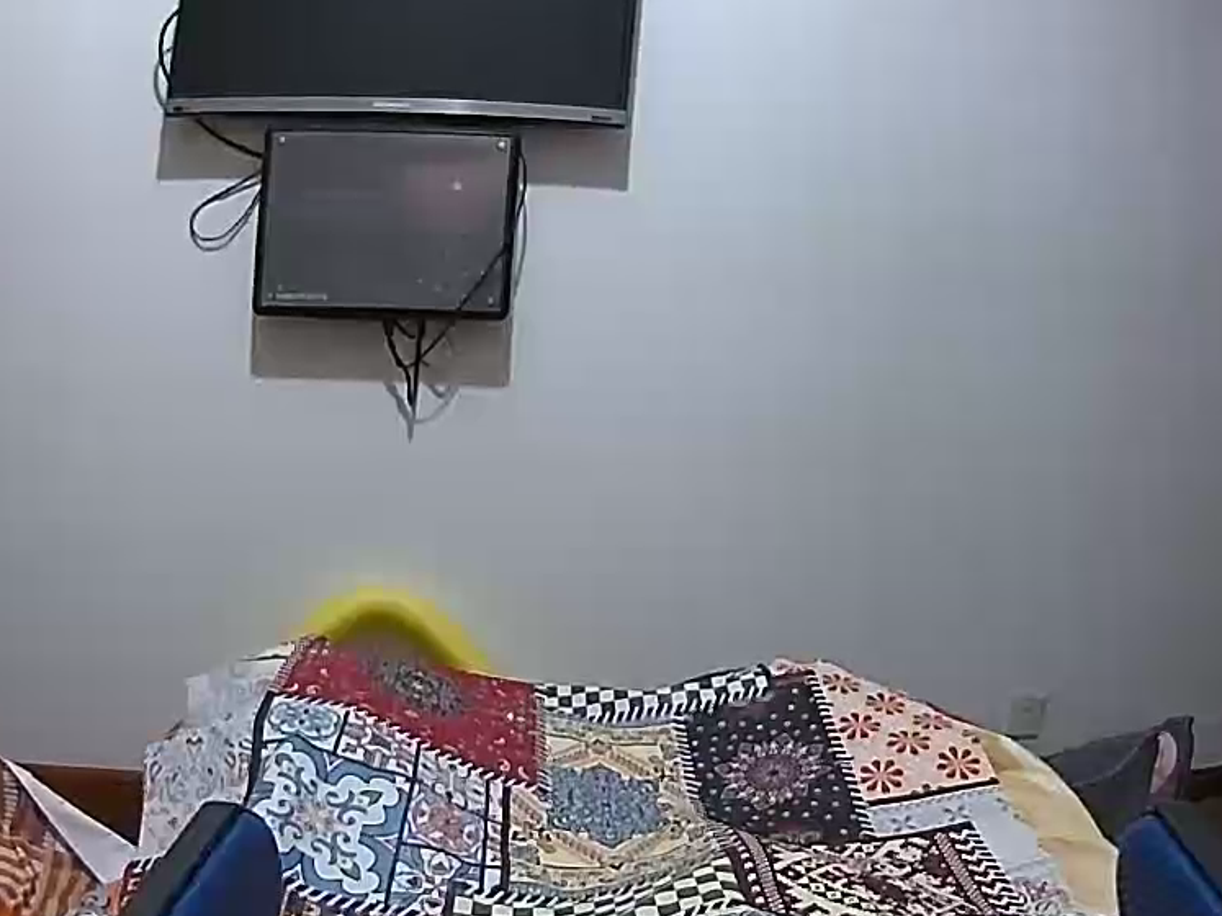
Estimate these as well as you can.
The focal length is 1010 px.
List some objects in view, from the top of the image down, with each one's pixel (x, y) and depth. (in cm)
small black monitor: [354, 223]; 138.5 cm
yellow chair: [372, 619]; 153.8 cm

